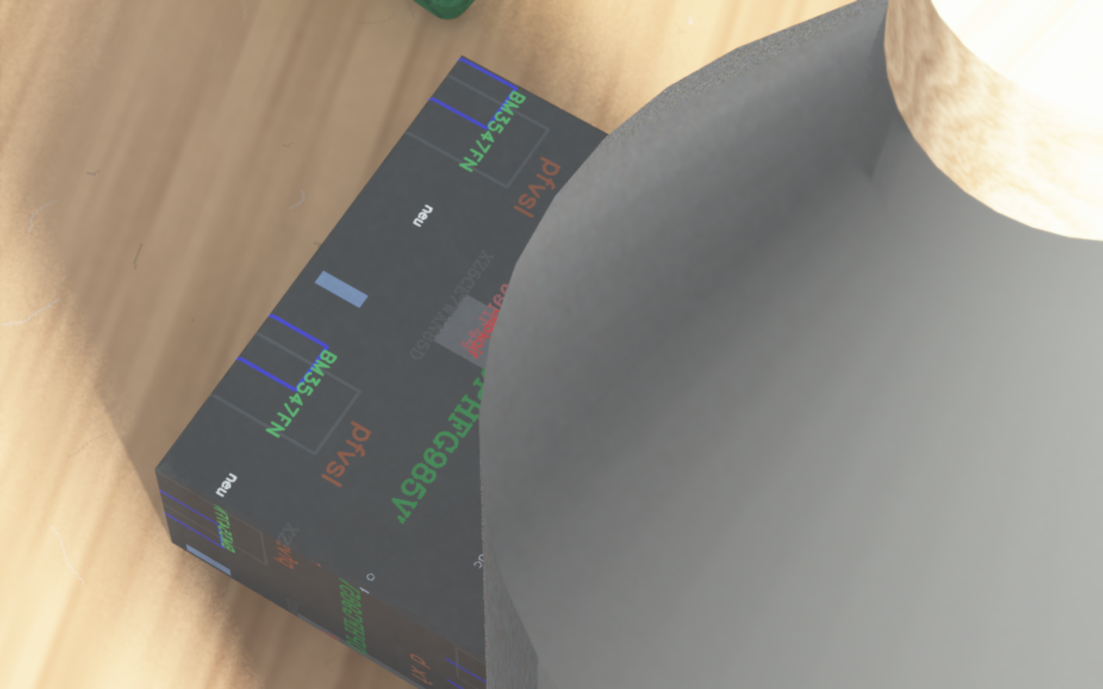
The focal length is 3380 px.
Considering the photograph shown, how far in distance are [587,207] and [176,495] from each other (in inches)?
9.38

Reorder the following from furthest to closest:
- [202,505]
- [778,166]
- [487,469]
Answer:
[202,505]
[487,469]
[778,166]

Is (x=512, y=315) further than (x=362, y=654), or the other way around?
(x=362, y=654)

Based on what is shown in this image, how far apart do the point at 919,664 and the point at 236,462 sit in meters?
0.266

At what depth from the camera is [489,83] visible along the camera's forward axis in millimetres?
543

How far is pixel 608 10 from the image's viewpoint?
58.4cm

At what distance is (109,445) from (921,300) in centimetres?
32.1

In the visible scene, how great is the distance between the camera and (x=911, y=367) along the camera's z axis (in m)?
0.244

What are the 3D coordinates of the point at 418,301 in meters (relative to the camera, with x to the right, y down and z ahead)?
(-0.021, -0.007, 0.525)

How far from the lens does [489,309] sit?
0.525 meters

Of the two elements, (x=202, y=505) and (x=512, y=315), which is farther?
(x=202, y=505)

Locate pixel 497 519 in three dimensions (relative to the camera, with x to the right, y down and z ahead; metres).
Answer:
(-0.005, 0.015, 0.286)

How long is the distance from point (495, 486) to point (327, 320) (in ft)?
0.785

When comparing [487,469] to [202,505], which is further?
[202,505]

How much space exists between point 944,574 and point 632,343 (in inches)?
1.31

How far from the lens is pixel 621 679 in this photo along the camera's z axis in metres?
0.275

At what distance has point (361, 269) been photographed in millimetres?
528

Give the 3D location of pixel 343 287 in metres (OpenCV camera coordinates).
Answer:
(-0.032, -0.009, 0.526)

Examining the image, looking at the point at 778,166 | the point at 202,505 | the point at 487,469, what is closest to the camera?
the point at 778,166

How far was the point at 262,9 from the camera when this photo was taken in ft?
1.915

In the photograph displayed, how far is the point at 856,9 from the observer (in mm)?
264

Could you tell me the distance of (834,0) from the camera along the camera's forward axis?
58.5 cm

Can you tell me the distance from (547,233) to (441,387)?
0.735 ft
